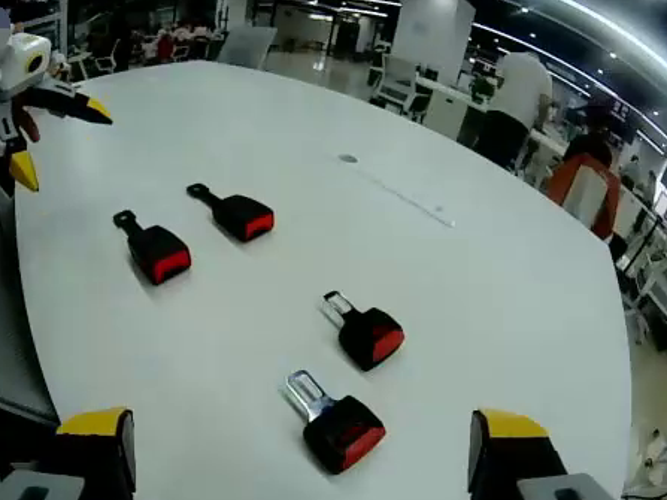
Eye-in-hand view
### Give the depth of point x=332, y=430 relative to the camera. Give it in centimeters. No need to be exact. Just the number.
20

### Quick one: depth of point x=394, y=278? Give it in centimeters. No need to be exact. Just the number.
40

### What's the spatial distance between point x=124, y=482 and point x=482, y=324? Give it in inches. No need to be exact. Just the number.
16

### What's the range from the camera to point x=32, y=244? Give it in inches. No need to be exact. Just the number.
11

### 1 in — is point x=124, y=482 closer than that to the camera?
no

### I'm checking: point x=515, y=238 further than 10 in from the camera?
yes

